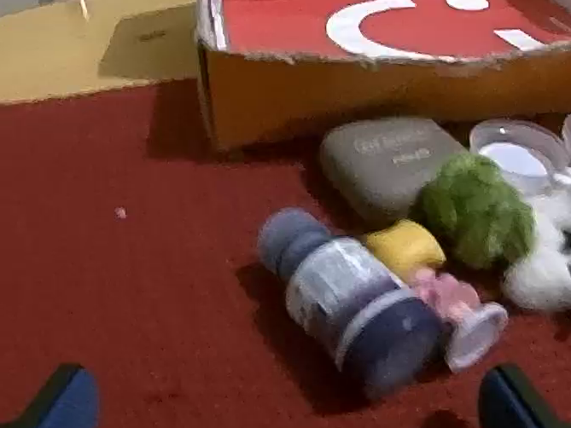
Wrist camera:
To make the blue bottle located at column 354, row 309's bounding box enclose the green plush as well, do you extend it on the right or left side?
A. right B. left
A
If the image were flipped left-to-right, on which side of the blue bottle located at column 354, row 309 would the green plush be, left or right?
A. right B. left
B
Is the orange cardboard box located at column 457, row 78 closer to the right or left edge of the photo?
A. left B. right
B
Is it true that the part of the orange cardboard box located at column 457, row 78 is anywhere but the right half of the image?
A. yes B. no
B
